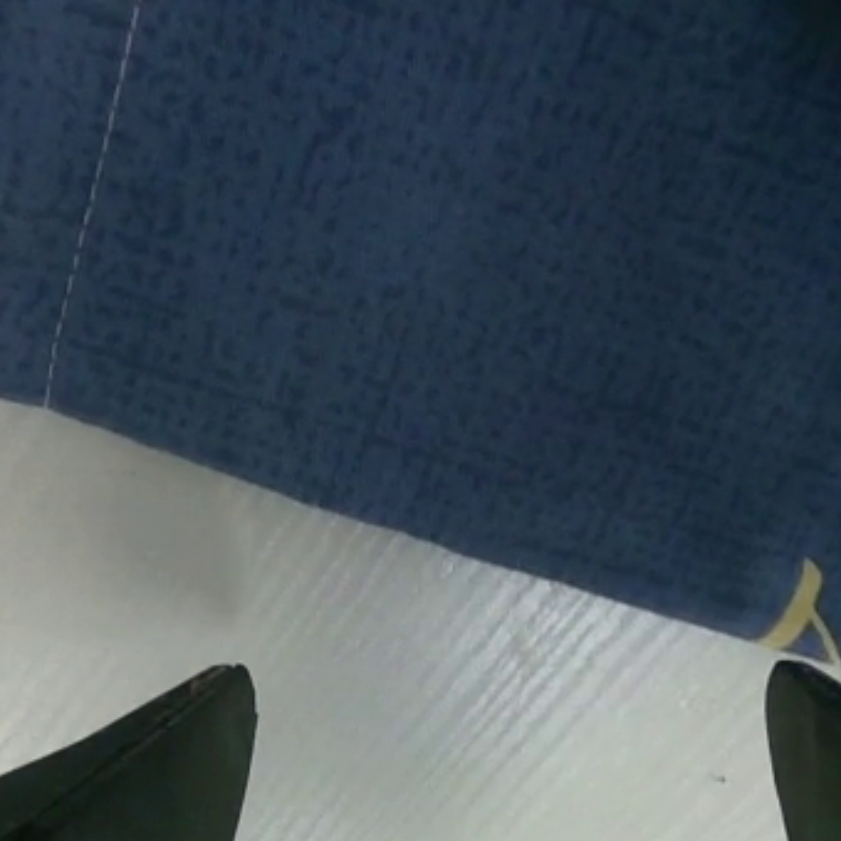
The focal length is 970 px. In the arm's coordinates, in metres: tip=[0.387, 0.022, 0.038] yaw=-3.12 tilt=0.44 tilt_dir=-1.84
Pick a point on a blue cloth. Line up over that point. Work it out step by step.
Blue cloth: pixel (810, 312)
Spot straight below the gripper: (493, 631)
Offset right in the picture ~ 0.047 m
Offset up in the picture ~ 0.054 m
Picture right, in the arm's axes = (cos(yaw), sin(yaw)) = (cos(-3.12), sin(-3.12)) = (-1.000, -0.022)
Picture up, in the arm's axes = (-sin(yaw), cos(yaw)) = (0.022, -1.000)
Move = offset right * picture right + offset up * picture up = 0.047 * (-1.000, -0.022) + 0.054 * (0.022, -1.000) = (-0.046, -0.055) m
Goal = tip + move = (0.387, 0.022) + (-0.046, -0.055) = (0.341, -0.033) m
Length of the move = sqrt((-0.046)**2 + (-0.055)**2) = 0.072 m
Lined up before moving (within 0.02 m)? 0.072 >= 0.02, so no
